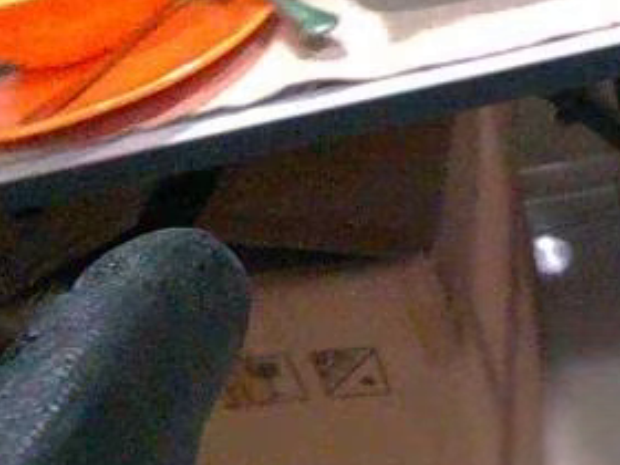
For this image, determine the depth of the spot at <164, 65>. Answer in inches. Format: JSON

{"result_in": 17.0}

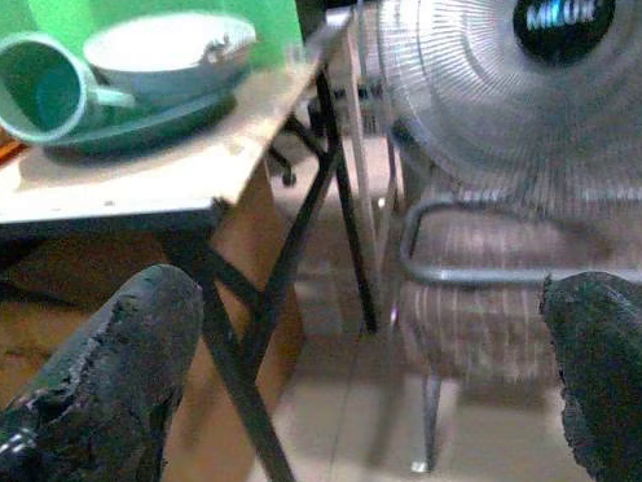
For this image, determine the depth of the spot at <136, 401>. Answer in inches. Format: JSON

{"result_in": 2.8}

